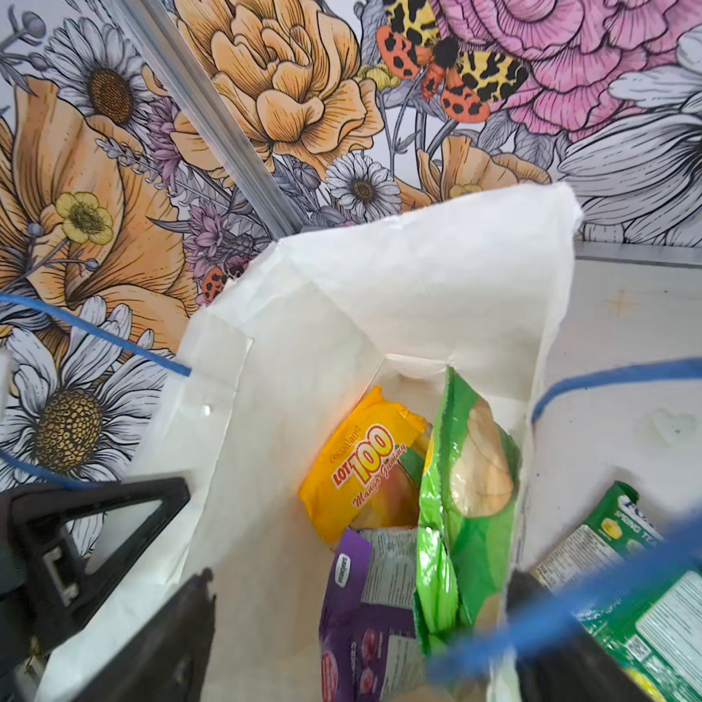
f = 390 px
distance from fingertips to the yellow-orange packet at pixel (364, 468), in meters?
0.249
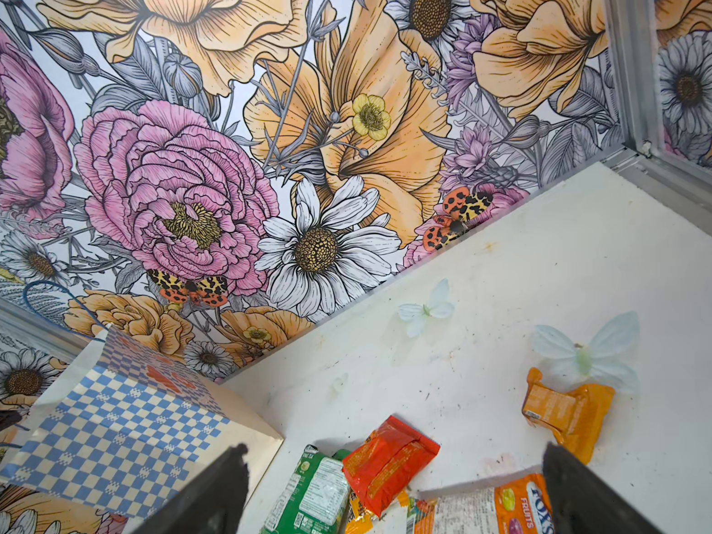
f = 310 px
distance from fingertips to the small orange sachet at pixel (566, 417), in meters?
0.258
